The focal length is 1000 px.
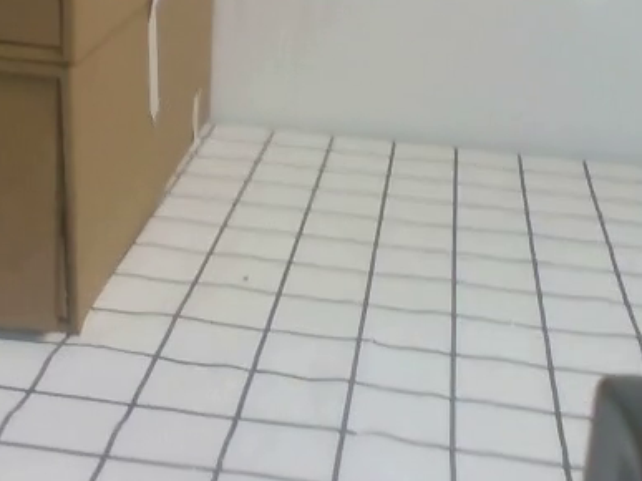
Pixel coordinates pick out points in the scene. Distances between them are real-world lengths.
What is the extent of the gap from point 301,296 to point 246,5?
0.29m

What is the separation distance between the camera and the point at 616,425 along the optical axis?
0.11m

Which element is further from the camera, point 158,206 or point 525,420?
point 158,206

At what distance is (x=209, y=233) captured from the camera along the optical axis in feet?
1.95

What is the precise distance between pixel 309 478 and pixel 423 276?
7.56 inches

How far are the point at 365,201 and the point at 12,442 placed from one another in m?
0.31

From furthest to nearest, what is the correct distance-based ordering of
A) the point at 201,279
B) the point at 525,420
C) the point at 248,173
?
the point at 248,173
the point at 201,279
the point at 525,420

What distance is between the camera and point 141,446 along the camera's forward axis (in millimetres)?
407

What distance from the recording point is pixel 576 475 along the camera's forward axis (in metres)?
0.41

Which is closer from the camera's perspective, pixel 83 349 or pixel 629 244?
pixel 83 349

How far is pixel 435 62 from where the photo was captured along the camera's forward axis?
730 millimetres

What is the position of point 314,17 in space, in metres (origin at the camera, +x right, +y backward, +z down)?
(-0.005, -0.727, -0.161)

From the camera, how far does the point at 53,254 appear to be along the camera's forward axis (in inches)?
18.07

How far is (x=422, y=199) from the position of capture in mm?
658

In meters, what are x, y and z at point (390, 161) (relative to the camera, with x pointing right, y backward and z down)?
(0.050, -0.717, -0.056)

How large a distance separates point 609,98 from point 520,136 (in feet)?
0.22

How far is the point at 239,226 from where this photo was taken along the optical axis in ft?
1.99

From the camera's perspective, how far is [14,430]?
0.41m

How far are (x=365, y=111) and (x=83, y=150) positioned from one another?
13.03 inches

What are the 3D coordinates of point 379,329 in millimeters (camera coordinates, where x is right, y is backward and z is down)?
(29, -505, 45)

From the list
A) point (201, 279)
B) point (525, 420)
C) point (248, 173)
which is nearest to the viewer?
point (525, 420)

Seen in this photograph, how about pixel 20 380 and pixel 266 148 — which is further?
pixel 266 148

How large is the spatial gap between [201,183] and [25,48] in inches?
9.64
